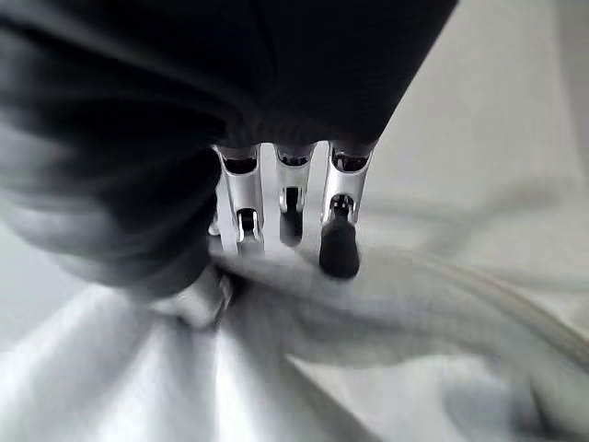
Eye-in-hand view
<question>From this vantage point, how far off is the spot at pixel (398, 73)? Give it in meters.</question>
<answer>0.063m</answer>
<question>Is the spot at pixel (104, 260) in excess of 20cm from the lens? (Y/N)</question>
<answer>N</answer>
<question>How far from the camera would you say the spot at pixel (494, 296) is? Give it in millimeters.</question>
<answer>175mm</answer>
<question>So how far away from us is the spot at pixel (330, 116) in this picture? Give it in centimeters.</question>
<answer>7.6cm</answer>
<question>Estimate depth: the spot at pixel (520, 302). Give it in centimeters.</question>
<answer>17.5cm</answer>
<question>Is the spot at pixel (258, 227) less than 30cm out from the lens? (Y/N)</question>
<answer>Y</answer>
